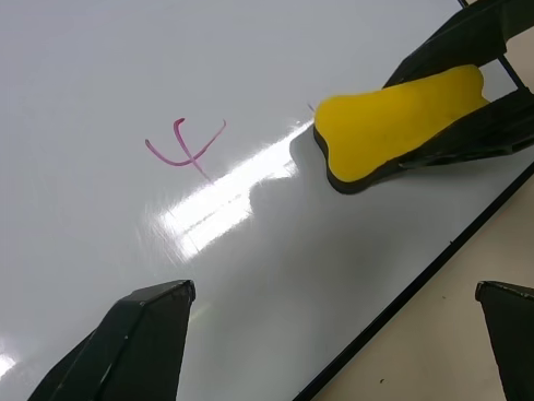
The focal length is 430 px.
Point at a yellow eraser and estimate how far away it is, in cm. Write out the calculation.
Location: (366, 130)
Endpoints: (323, 151), (482, 97)
Apparent size = sqrt((482 - 323)**2 + (151 - 97)**2) = 168 px
Physical size ~ 6.7 cm
Distance from the camera = focal length * physical size / apparent size = 430 * 6.7 / 168 = 17.1 cm
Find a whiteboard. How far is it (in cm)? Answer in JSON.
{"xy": [73, 219], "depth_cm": 14.4}
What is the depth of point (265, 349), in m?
0.158
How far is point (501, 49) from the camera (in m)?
0.169
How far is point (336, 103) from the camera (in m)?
0.166
